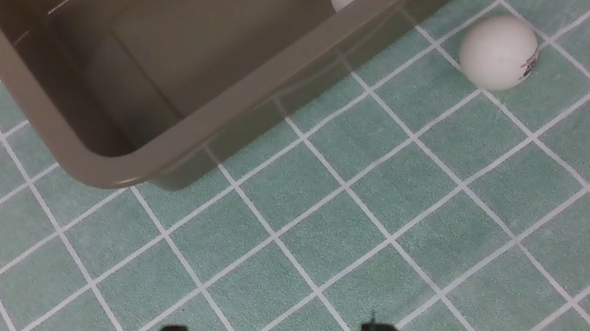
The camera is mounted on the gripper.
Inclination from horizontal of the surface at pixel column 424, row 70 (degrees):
0
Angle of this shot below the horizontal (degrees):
63
